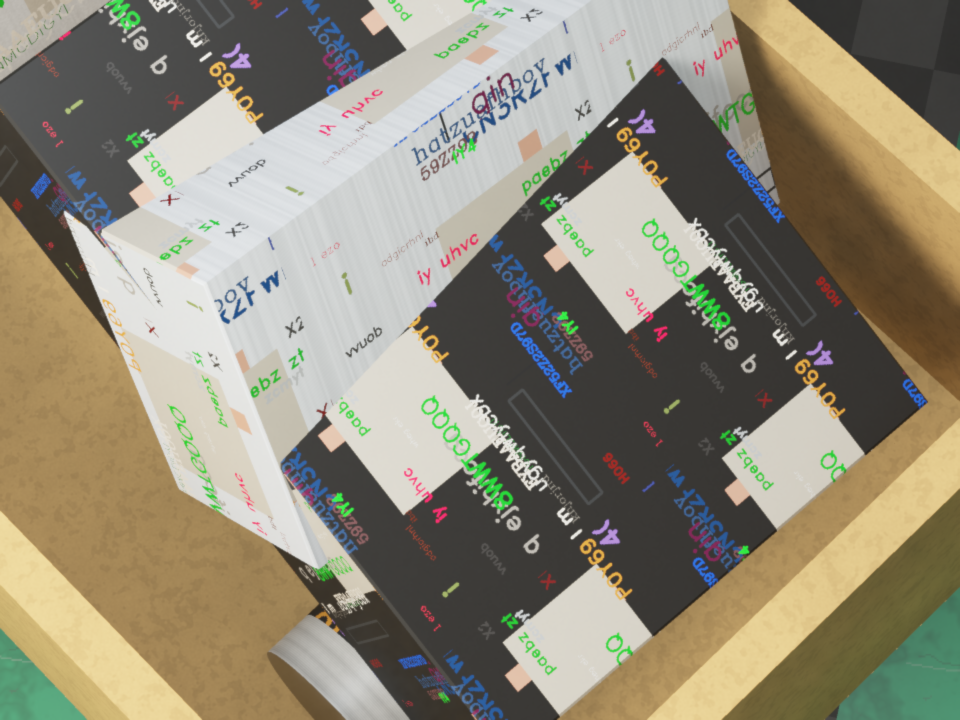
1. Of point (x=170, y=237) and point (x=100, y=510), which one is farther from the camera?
point (x=100, y=510)
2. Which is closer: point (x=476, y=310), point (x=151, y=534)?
point (x=476, y=310)
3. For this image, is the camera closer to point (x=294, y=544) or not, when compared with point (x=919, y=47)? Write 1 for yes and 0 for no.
1
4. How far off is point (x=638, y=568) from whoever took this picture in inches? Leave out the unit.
33.7
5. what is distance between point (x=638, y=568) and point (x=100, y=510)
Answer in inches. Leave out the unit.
8.0
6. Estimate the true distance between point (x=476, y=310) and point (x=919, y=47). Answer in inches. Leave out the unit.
9.4
